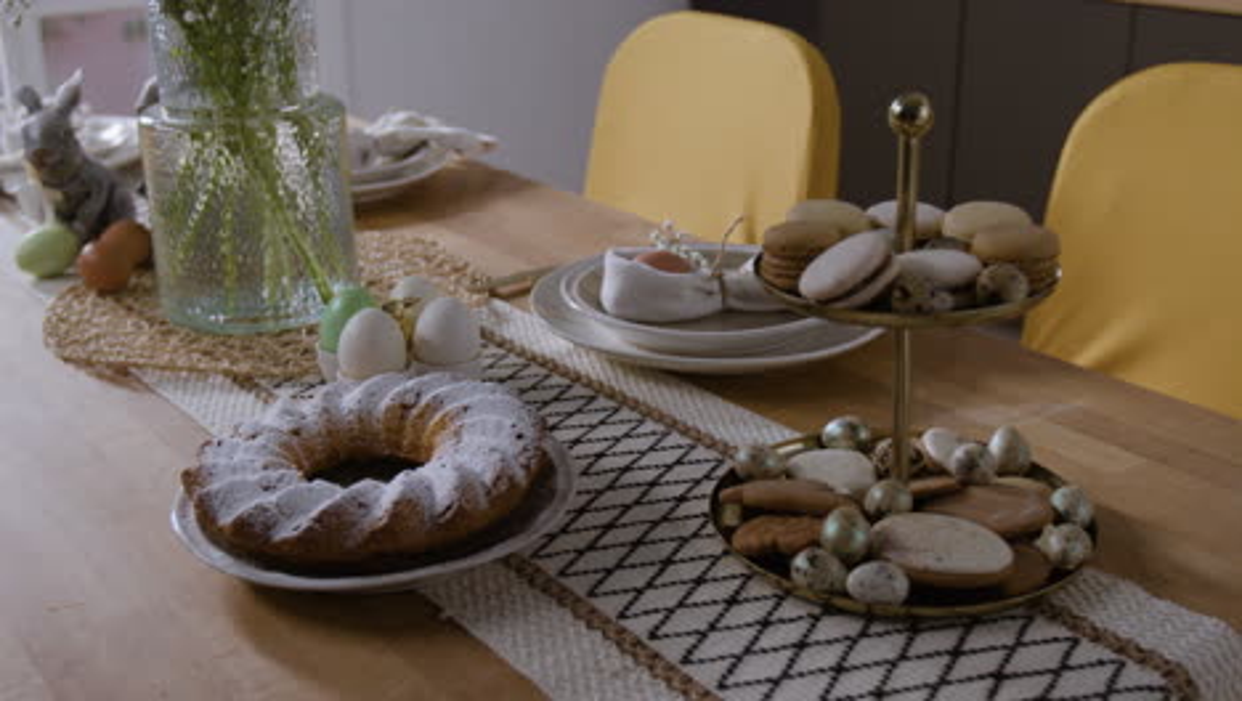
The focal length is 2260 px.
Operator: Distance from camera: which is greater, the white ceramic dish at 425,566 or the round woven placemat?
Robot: the round woven placemat
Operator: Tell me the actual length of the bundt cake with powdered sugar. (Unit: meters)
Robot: 0.23 m
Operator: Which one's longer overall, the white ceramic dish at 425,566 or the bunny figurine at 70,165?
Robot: the white ceramic dish
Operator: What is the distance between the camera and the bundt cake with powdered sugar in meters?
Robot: 1.42 m
